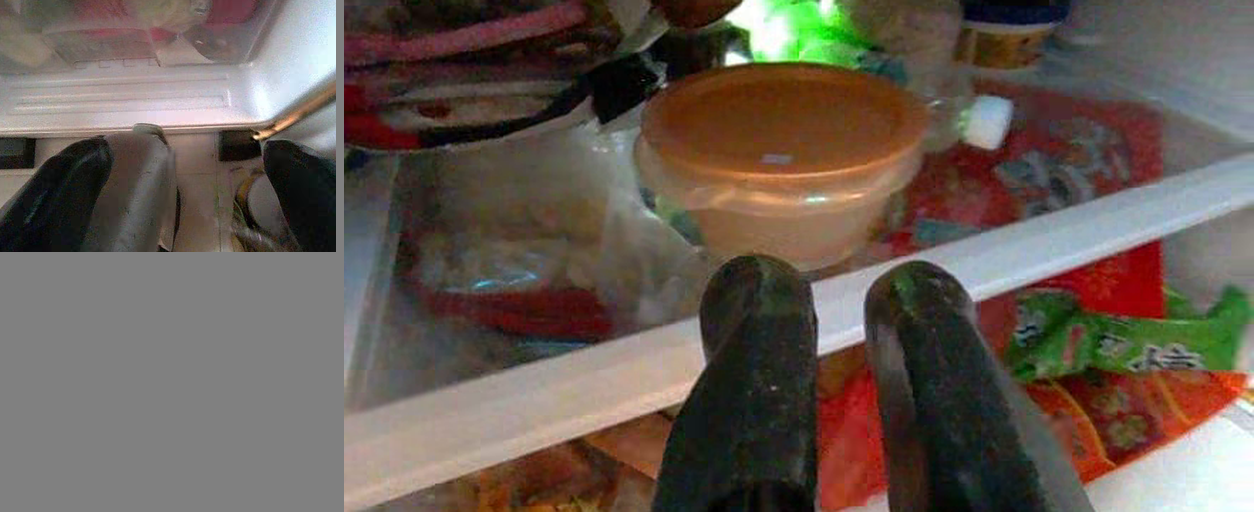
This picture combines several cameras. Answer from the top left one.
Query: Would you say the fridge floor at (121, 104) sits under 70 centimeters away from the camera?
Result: yep
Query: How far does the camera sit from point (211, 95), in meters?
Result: 0.458 meters
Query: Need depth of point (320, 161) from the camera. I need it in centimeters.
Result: 7.2 centimeters
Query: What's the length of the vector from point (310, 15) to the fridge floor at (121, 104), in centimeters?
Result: 33.8 centimeters
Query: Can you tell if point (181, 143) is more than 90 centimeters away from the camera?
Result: nope
